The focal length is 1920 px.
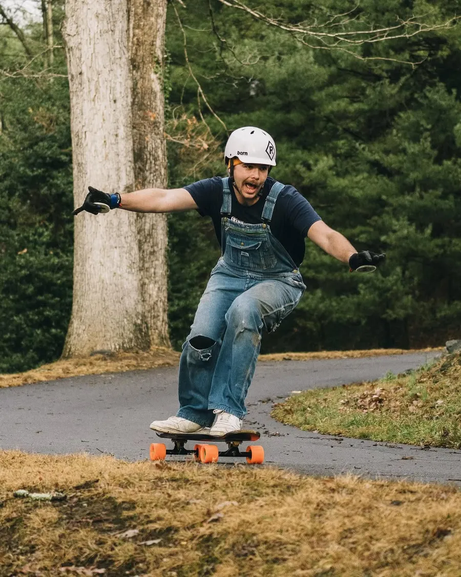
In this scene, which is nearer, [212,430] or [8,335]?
[212,430]

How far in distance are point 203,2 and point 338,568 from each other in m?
54.6

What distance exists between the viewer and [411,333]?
60125 mm

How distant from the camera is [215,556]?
837 cm

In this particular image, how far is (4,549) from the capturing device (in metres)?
9.41

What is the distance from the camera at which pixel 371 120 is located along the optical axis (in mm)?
61781

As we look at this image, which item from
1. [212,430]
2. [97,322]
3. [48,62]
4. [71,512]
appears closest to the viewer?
[71,512]

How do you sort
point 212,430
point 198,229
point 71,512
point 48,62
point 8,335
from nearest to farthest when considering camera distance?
point 71,512, point 212,430, point 8,335, point 198,229, point 48,62

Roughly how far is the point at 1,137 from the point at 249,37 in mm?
17242

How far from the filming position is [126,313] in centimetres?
3139

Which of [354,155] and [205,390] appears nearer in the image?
[205,390]

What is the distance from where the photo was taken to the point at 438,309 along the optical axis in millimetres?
56687

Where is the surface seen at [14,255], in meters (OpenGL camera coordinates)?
(-4.92, 0.75, -43.75)

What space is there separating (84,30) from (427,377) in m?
12.1

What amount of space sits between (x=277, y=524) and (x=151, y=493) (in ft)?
4.63

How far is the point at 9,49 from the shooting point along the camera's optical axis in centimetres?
7231

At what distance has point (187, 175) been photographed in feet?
152

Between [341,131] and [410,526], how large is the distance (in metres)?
55.0

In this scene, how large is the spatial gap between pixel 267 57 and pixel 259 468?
4910 centimetres

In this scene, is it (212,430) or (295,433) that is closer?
(212,430)

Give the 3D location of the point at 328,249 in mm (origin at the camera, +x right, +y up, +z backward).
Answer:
(589, 235, -11586)

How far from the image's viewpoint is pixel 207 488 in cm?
979

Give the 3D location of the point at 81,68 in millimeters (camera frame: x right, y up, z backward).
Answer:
(-2411, 3548, -30969)
